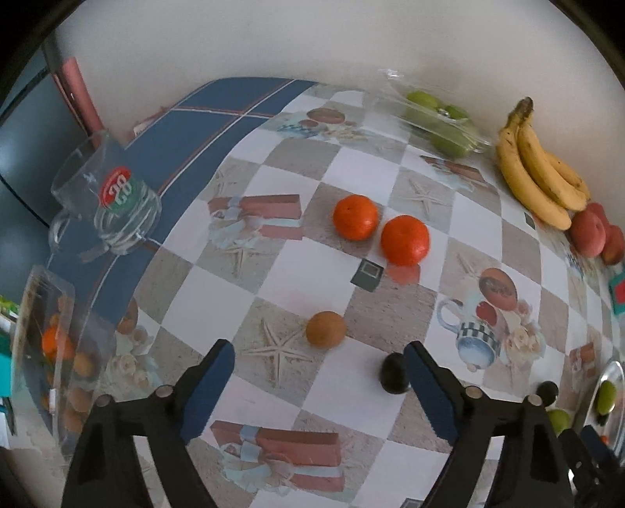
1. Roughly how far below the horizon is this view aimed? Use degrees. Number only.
63
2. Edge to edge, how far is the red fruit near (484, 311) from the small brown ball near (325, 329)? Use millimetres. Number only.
121
